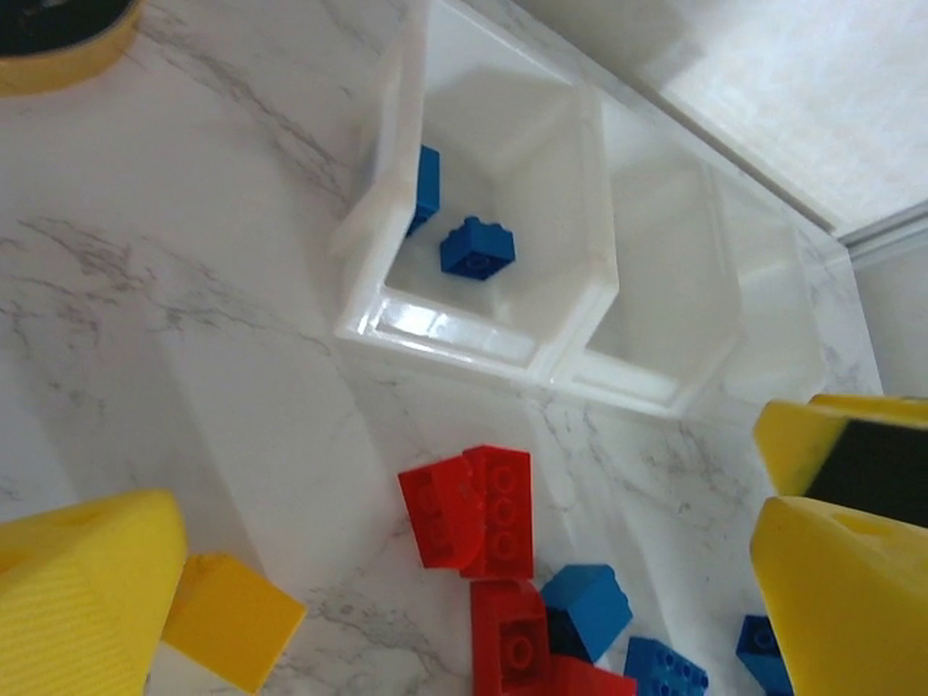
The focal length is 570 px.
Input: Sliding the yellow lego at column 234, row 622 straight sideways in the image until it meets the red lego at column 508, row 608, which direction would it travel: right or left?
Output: Right.
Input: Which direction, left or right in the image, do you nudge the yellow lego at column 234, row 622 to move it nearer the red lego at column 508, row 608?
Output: Right.
